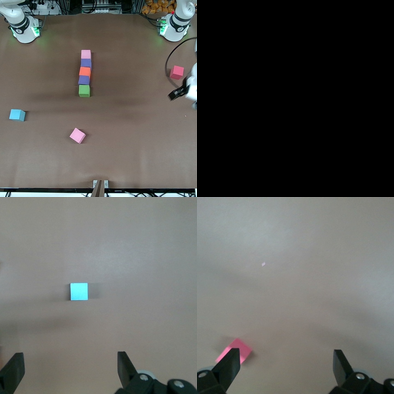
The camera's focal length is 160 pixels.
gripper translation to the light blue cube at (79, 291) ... 5 millimetres right / 29 millimetres up / 389 millimetres forward
